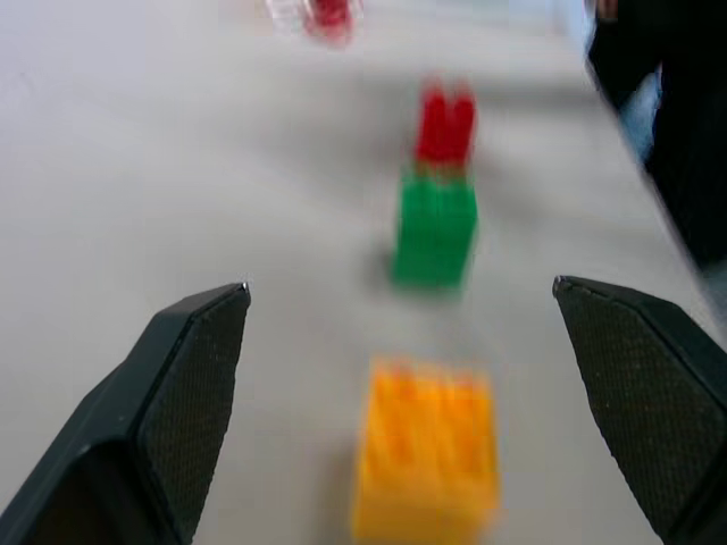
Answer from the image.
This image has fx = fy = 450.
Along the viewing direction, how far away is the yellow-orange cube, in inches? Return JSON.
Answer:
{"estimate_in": 4.2}
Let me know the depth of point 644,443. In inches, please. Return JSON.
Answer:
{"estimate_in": 2.8}
